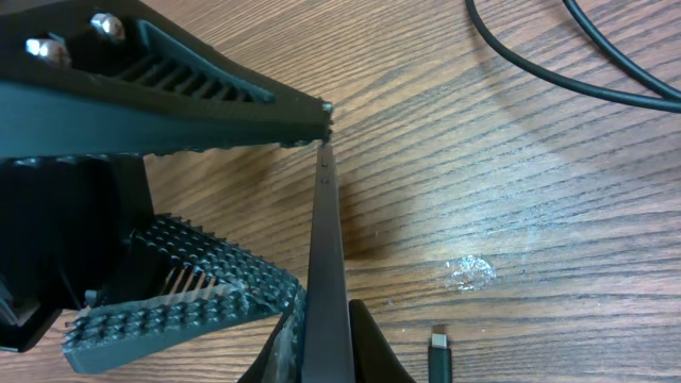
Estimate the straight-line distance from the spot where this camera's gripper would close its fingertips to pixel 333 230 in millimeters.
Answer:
24

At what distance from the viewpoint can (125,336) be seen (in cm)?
11.3

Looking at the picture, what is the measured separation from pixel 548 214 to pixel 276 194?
0.168m

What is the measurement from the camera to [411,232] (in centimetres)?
20.2

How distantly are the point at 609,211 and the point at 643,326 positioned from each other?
0.171 ft

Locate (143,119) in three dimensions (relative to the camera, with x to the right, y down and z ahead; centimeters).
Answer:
(-4.0, -1.5, 7.1)

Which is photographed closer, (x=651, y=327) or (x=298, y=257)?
(x=651, y=327)

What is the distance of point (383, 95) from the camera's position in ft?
0.760

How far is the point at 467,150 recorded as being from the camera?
0.201 m

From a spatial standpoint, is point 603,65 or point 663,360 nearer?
point 663,360

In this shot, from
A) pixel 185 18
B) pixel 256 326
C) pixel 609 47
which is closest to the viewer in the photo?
pixel 609 47

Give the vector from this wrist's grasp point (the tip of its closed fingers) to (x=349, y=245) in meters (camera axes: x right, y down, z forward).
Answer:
(0.008, 0.000, 0.121)

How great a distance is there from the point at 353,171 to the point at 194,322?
135 mm

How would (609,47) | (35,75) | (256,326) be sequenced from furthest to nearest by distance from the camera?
(256,326) > (609,47) > (35,75)

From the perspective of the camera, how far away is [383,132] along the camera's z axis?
0.225 meters

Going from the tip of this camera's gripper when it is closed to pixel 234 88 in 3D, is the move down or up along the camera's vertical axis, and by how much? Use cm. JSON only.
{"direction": "up", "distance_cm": 6.2}

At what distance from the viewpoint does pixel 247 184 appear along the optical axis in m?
0.259

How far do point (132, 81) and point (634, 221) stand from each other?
0.211 meters

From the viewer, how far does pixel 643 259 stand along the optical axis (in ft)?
0.515

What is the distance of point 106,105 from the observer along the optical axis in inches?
2.69

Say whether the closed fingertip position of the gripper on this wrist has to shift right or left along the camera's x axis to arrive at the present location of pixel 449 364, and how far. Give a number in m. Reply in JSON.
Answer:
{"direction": "right", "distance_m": 0.057}

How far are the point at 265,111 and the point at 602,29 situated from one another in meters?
0.206

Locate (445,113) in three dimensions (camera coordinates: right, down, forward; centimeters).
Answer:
(6.6, -4.7, 21.2)

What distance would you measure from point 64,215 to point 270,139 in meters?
0.077

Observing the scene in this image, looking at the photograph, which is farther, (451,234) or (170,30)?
(451,234)

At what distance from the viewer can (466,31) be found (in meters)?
0.219

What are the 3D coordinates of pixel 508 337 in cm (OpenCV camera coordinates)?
(8.5, 7.4, 17.0)
